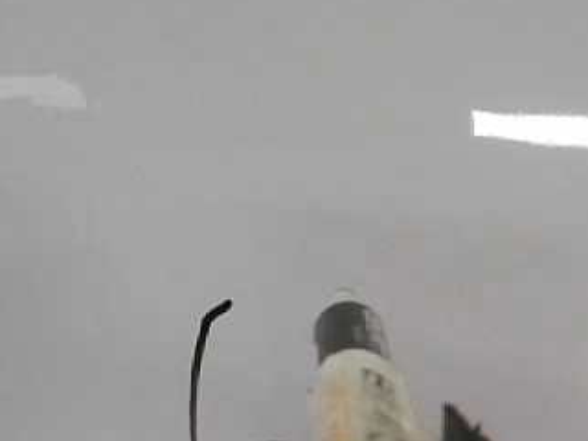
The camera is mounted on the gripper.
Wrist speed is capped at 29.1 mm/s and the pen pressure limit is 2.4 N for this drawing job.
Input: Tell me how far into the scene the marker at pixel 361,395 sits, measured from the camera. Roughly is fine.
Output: 5 in.
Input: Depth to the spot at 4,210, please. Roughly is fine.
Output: 16 in.
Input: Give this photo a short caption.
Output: Marker beside a black stroke
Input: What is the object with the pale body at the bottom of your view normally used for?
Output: It is a marker, normally used for writing or drawing on a surface such as a whiteboard.
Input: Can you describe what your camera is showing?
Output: A marker with a pale body and a black end is over a glossy grey-white surface, with a curved black line to its left and bright light reflections higher up.
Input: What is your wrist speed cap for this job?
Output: 29.1 mm/s
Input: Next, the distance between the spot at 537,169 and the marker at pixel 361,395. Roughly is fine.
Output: 10 in.
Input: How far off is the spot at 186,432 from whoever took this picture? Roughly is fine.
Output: 16 in.
